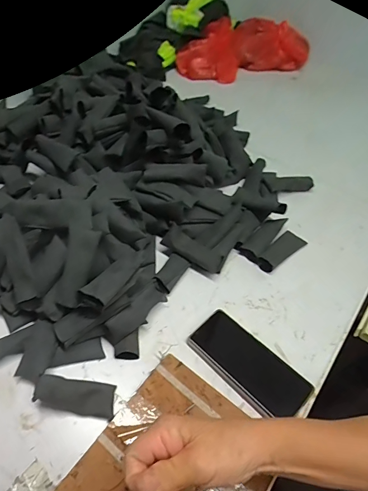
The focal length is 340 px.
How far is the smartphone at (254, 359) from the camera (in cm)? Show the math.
Opposite edges: (199, 326), (298, 410)
Actual size across the line of sight: about 17.7 cm
Apparent size = sqrt((298 - 199)^2 + (410 - 326)^2) = 130 px
Distance = focal length * actual size / apparent size = 340 * 17.7 / 130 = 46.3 cm
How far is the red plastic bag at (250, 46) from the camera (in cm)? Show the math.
Opposite edges: (176, 54), (309, 53)
Actual size across the line of sight: about 39.4 cm
Apparent size = sqrt((309 - 176)^2 + (54 - 53)^2) = 133 px
Distance = focal length * actual size / apparent size = 340 * 39.4 / 133 = 100.7 cm
